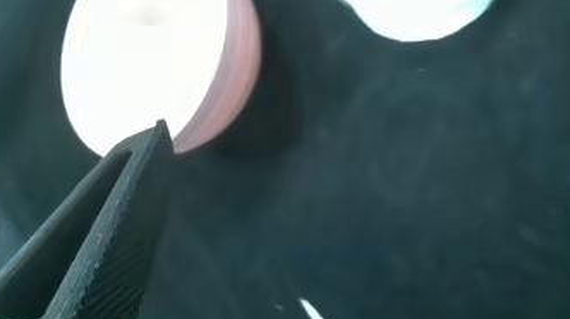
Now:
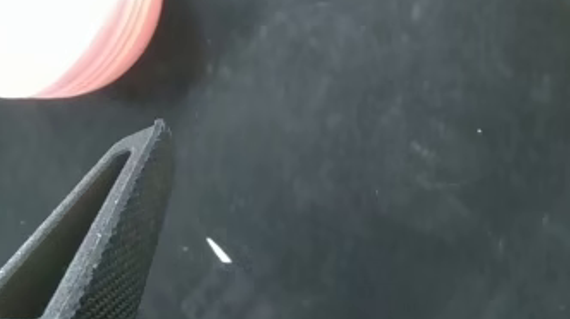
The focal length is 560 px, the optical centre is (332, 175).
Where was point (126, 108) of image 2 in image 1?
[225, 167]
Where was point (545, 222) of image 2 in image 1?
out of view
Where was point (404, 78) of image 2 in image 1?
[510, 154]
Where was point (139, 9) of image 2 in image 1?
[240, 76]
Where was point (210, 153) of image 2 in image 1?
[305, 215]
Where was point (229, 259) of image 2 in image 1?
out of view
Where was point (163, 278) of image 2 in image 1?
out of view
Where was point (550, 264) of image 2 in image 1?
out of view
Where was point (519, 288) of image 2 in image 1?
out of view
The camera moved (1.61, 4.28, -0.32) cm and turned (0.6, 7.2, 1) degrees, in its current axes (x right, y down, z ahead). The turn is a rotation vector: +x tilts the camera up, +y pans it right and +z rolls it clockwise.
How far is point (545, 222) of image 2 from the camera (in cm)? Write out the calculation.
Match in image 1: out of view, so can't triangulate
Estimated depth ≈ 26.0 cm
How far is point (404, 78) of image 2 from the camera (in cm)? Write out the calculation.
Match in image 1: (510, 154)
Lens distortion: small
Without the rotation = (510, 154) rotated by (-0.6, -7.2, -1) degrees = (435, 158)
Disparity in y = 158 - 78 = 80 px
Pixels from centre = 158 - 175 = -17 px
Depth = (focal length * move down - pixels from centre * move ahead) / disparity = (560 * 4.28 - (-17) * (-0.32)) / 80 = (2396.8 - 5.44) / 80 = 2391.36 / 80 = 29.9 cm
